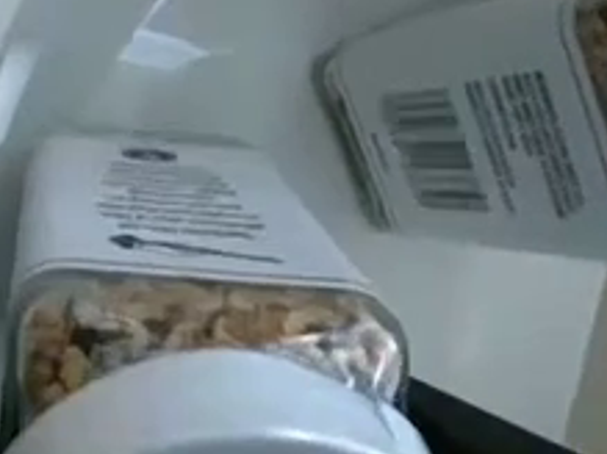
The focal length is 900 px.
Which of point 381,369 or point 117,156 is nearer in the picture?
point 381,369

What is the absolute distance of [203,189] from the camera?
0.454ft

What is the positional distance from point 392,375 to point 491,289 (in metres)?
0.140

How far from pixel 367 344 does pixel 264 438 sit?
0.028m

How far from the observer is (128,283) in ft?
0.331

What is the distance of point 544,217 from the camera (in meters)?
0.165

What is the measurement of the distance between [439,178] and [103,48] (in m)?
0.073

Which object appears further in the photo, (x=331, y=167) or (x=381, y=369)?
(x=331, y=167)

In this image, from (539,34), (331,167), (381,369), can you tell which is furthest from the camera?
(331,167)

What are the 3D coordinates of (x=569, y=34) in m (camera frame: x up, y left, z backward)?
(0.027, -0.037, -0.144)

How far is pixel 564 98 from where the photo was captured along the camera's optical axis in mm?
150

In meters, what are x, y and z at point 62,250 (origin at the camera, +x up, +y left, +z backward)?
(-0.003, 0.030, -0.108)

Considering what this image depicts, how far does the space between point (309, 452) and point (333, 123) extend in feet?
0.481

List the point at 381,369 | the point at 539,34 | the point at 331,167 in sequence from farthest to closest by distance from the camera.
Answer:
the point at 331,167, the point at 539,34, the point at 381,369

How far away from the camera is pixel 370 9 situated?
0.220 meters

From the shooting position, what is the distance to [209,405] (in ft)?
0.254

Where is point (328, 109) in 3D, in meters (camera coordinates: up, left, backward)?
(0.027, -0.005, -0.214)

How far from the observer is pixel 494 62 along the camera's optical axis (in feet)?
0.522

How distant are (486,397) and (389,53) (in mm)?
95

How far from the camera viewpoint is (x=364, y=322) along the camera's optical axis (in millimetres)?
102

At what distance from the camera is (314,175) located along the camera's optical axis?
0.703ft
